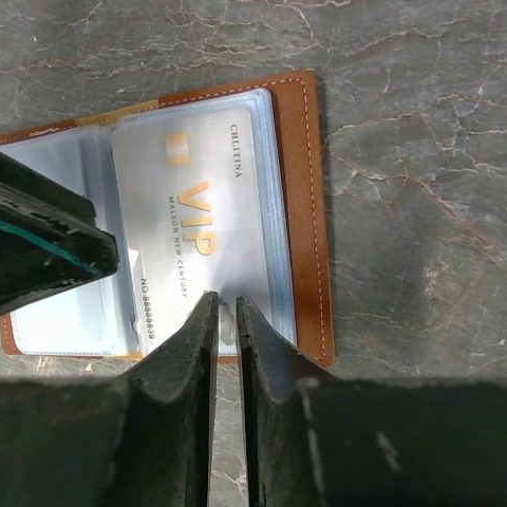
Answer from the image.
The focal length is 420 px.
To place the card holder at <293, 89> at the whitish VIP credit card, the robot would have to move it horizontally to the left in the image.
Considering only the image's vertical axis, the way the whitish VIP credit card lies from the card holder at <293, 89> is down.
